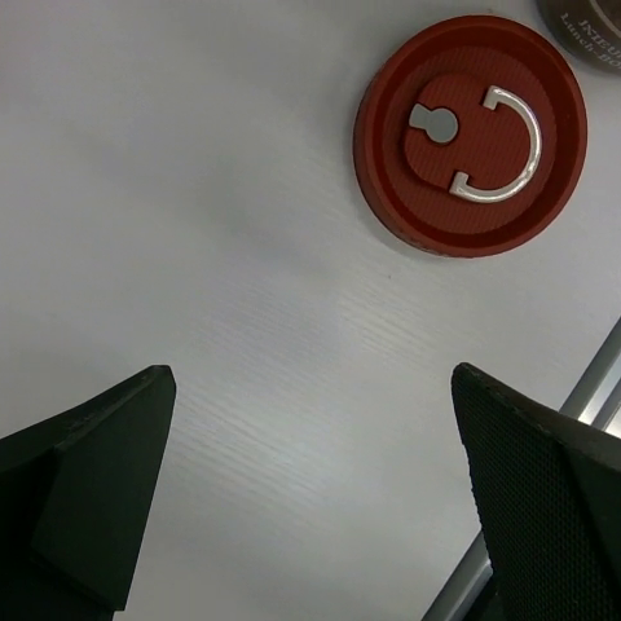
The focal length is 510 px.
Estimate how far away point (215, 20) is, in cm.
24.3
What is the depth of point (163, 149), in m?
0.250
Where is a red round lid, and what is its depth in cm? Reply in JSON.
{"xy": [470, 132], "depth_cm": 24.6}
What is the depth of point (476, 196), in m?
0.252
